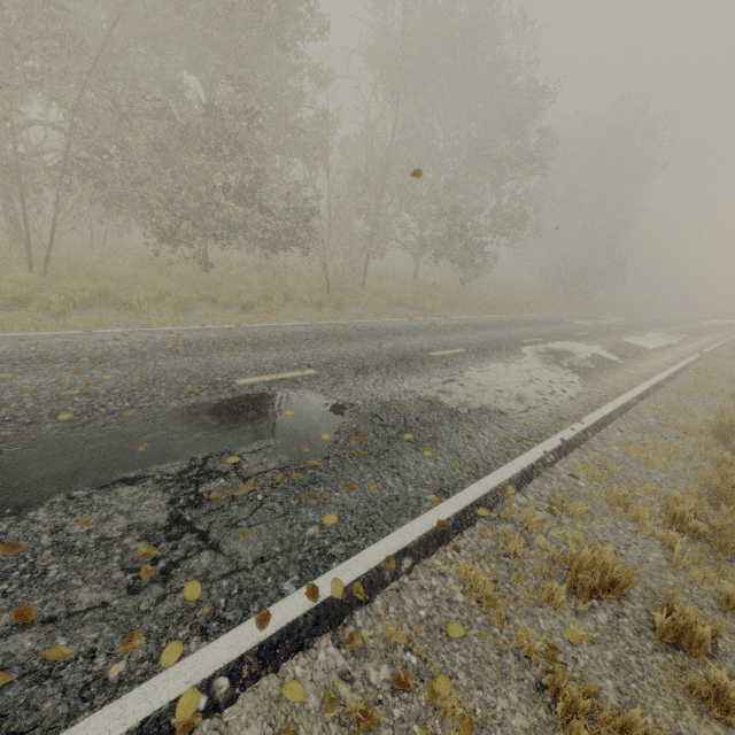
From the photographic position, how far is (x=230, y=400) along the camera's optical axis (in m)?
5.25

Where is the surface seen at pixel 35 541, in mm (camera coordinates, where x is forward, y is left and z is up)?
(2754, 2491, -1304)

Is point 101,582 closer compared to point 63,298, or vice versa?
point 101,582

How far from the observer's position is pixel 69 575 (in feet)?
8.43

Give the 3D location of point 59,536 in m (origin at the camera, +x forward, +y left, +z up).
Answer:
(2.82, 2.37, -1.30)

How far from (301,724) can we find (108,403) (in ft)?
13.6

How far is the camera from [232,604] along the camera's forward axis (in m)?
2.61

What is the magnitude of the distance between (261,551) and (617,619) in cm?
312

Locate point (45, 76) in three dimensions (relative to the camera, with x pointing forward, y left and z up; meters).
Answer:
(10.62, 9.31, 8.42)

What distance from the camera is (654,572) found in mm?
3783

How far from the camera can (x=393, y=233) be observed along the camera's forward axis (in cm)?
2370

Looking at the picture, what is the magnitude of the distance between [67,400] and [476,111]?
24.8 m

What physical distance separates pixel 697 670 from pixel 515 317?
17.0m

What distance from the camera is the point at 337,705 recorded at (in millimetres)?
2244

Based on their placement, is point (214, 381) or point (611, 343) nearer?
point (214, 381)

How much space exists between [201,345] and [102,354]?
5.40ft

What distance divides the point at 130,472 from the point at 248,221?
37.8 ft

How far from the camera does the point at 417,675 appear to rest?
2.52m

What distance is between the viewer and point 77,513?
9.98 feet

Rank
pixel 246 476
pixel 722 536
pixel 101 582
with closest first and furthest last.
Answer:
pixel 101 582
pixel 246 476
pixel 722 536

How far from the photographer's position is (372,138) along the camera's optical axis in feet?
61.3

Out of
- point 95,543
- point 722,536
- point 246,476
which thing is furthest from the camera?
point 722,536
